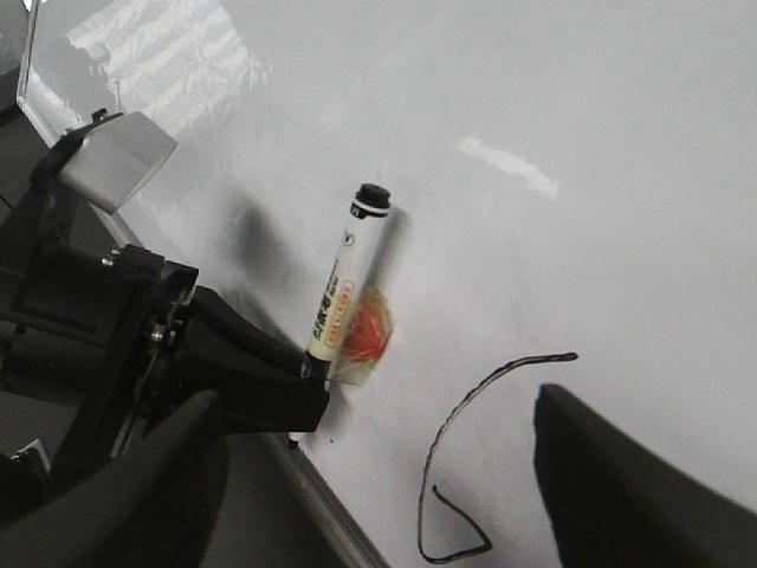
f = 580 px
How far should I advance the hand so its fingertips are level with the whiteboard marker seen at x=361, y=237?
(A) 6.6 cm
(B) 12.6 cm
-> (B) 12.6 cm
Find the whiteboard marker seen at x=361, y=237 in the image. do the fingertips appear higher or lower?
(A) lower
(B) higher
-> (A) lower
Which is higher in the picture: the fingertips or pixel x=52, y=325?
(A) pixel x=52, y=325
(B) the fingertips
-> (A) pixel x=52, y=325
